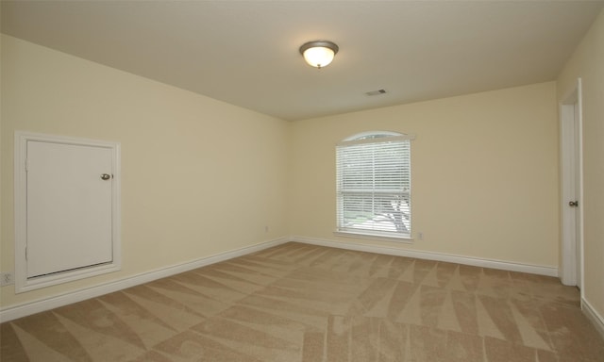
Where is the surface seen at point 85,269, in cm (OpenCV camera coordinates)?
(-237, 97, 304)

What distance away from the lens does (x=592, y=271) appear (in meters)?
2.46

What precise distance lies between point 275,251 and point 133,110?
320 cm

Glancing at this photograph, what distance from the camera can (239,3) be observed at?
2.11m

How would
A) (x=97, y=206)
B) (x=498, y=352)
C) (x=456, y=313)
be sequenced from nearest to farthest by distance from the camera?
(x=498, y=352), (x=456, y=313), (x=97, y=206)

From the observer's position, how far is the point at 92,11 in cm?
220

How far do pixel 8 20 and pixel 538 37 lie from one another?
4661mm

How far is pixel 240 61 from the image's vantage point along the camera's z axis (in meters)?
3.10

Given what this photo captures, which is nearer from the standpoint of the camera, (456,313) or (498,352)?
(498,352)

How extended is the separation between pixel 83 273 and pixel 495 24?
4.72 m

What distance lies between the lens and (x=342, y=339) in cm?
224

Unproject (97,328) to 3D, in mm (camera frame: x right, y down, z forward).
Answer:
(-1787, 1292, 2432)

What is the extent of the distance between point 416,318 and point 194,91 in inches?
158

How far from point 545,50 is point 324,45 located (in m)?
2.30

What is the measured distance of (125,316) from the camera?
2648 mm

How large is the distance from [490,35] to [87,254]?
15.3 feet

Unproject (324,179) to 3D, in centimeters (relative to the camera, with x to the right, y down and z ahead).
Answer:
(45, -3, 566)

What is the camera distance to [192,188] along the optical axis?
4.13 m

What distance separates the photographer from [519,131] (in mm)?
3896

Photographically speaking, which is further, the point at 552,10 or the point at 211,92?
the point at 211,92

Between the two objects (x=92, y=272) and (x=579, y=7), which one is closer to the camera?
(x=579, y=7)

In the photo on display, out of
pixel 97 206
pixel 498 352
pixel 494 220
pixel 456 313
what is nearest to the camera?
pixel 498 352

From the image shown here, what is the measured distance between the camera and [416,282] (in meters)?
3.51
